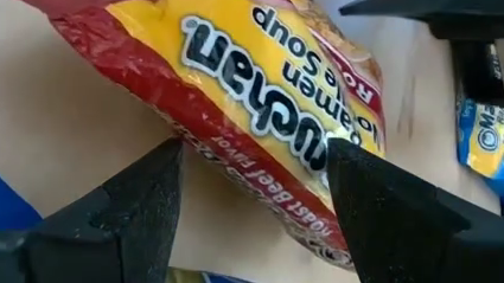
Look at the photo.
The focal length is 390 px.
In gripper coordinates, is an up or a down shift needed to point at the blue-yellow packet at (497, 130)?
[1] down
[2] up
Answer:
[1] down
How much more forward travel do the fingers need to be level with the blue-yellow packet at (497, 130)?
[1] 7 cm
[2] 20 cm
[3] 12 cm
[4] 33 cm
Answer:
[2] 20 cm
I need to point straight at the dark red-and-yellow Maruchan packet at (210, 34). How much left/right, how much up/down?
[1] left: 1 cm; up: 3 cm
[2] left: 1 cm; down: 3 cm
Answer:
[1] left: 1 cm; up: 3 cm
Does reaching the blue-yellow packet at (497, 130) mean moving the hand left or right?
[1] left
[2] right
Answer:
[2] right
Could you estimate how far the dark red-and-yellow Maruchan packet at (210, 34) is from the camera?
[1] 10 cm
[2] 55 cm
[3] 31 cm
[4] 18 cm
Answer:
[1] 10 cm
